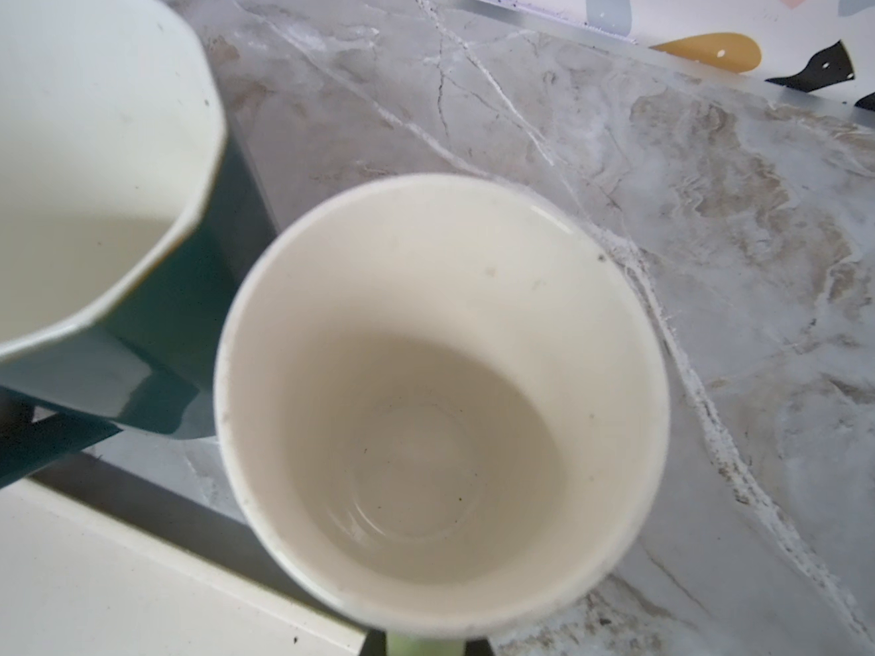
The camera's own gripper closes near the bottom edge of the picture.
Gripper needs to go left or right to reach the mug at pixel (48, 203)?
Left.
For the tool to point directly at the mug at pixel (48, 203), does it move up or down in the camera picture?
Up.
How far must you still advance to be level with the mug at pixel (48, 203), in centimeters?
6.5 cm.
